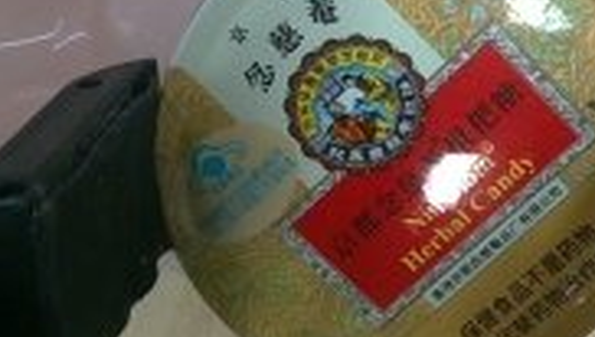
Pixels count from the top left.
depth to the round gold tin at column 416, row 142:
87 millimeters
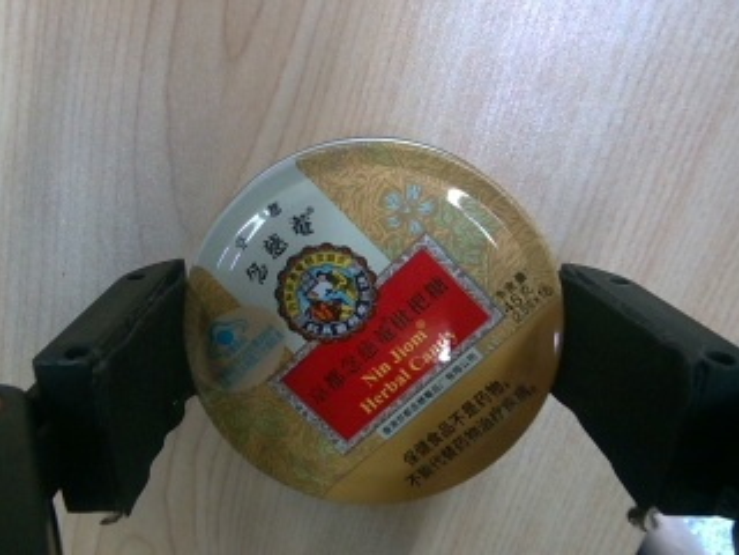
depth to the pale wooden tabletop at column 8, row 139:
103 millimeters
